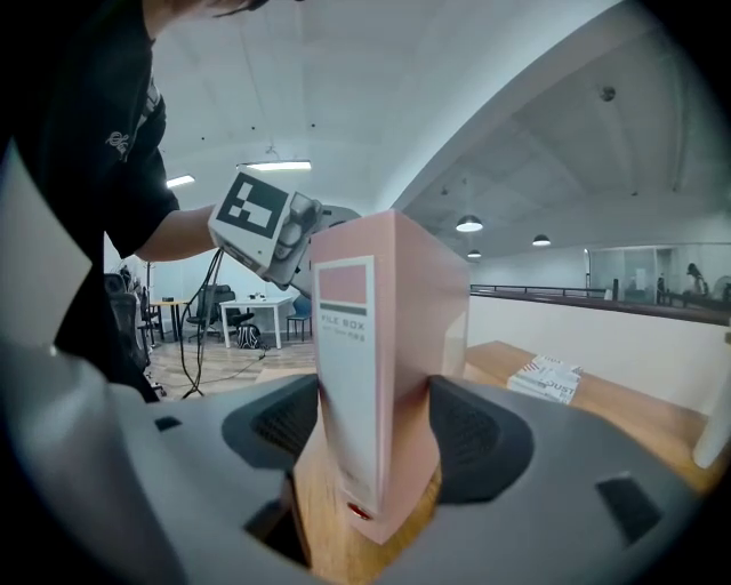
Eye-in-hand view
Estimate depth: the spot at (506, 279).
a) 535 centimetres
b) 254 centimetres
a

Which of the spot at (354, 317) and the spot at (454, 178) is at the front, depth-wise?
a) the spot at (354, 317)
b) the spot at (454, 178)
a

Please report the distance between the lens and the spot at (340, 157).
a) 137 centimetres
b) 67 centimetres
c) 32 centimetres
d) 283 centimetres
d

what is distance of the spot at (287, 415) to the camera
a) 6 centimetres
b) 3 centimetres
a

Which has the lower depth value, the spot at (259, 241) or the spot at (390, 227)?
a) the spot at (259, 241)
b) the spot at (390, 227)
b

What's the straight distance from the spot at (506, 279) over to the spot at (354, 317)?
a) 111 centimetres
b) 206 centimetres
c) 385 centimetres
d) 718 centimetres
d

